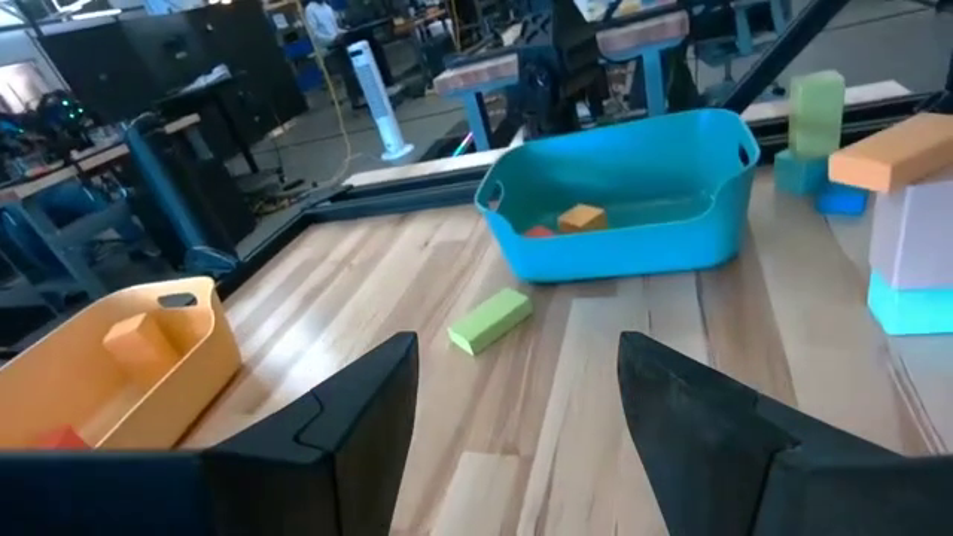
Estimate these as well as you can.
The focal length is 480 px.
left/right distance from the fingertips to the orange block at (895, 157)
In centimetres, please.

Right by 18.1 cm

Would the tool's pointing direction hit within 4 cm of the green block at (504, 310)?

No

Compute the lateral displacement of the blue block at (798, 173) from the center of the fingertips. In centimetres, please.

Right by 25.7 cm

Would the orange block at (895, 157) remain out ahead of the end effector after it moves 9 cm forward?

Yes

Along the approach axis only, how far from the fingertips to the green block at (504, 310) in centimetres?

Approximately 23.5 cm

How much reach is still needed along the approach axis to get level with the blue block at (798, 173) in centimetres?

Approximately 31.1 cm

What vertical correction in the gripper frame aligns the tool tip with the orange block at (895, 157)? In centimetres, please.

Up by 3.0 cm

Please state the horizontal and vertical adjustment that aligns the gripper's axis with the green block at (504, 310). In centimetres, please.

Right by 0.7 cm / down by 9.6 cm

